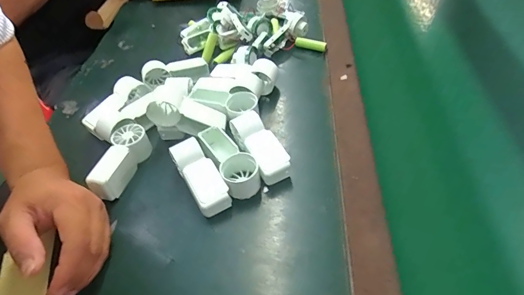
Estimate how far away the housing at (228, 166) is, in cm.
39.6
